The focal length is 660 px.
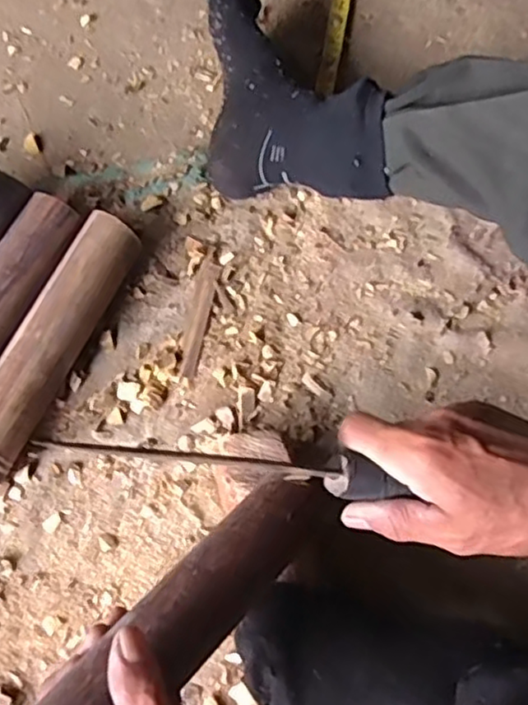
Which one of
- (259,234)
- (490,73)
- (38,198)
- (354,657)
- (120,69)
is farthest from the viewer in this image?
(120,69)

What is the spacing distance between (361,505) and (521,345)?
316 mm

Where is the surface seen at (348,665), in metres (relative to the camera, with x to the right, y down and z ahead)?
(0.059, 0.223, 0.474)

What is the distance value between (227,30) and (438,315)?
343 mm

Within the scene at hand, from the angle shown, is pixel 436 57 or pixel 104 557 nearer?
pixel 104 557

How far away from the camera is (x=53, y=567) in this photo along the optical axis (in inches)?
22.20

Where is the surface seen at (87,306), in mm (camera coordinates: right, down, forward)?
(-161, -41, 587)

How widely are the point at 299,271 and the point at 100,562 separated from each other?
1.098 feet

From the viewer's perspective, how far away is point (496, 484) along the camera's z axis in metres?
0.361

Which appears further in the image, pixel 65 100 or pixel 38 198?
pixel 65 100

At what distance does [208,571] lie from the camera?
421 mm

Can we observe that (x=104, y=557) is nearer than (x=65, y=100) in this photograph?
Yes

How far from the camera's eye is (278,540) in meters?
0.463

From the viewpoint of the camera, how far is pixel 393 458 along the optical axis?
383 mm

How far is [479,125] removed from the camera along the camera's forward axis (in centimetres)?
51.6

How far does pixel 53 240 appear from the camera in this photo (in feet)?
2.012

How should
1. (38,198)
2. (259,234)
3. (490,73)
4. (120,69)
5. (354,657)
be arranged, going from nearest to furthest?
(354,657) → (490,73) → (38,198) → (259,234) → (120,69)

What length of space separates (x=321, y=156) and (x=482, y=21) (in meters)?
0.313

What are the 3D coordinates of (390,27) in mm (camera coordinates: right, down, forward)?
(138, -364, 766)

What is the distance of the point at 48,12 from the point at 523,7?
540 mm

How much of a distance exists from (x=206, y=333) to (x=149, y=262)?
95 millimetres

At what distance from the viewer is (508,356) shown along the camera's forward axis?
2.095 feet

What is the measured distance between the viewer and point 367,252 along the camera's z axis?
67.5cm
